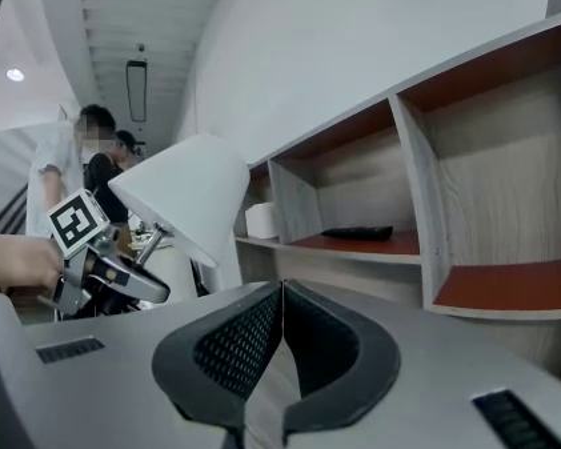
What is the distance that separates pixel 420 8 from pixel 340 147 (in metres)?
0.357

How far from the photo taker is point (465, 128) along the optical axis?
0.749 ft

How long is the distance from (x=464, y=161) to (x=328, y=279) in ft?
1.480

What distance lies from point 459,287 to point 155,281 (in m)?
0.444

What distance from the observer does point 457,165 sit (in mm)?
257

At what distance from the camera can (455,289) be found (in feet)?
0.769

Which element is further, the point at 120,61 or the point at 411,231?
the point at 120,61

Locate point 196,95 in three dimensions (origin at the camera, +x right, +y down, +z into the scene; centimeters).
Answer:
(-84.0, -120.7, 160.7)

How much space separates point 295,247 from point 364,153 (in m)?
0.258

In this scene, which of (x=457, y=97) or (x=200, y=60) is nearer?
(x=457, y=97)

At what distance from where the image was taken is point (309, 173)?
1.751ft

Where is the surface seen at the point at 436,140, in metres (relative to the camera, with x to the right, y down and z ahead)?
(0.274, -0.134, 0.273)

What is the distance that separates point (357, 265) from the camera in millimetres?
486

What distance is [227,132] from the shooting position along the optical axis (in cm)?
104.8

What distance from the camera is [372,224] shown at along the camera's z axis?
1.389ft

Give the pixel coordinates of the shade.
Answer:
(187, 191)

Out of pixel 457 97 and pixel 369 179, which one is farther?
pixel 369 179

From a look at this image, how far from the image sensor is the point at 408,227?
1.164 ft
